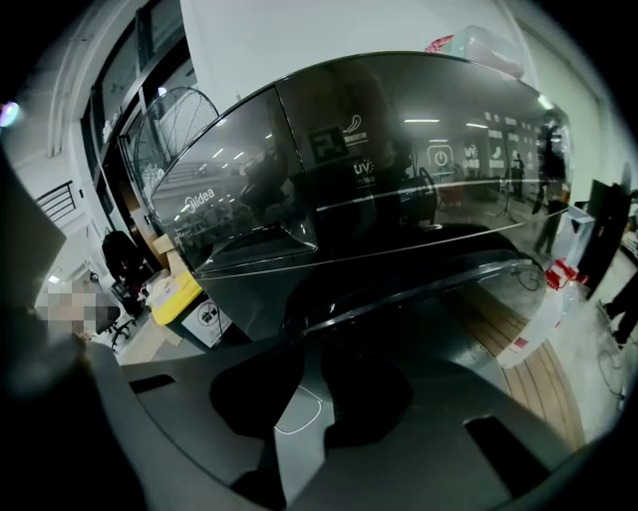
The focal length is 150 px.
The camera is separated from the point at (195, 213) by 122 mm.
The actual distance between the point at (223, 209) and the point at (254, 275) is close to 73 mm.
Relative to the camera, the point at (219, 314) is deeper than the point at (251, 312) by 470 mm.
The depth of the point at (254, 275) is 151 mm.
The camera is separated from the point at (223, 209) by 114 mm.
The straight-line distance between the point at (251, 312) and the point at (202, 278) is 85 mm.
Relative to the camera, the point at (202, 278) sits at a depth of 183 mm.
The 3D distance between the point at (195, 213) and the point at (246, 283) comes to 93 mm.
